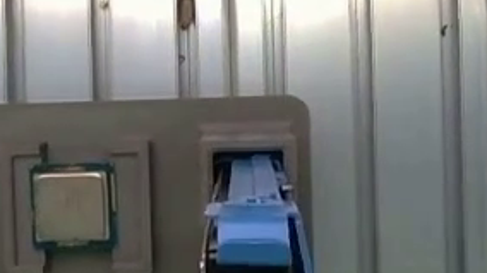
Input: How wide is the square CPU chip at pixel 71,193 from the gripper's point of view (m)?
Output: roughly 0.036 m
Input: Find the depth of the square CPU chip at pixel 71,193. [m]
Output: roughly 0.293 m
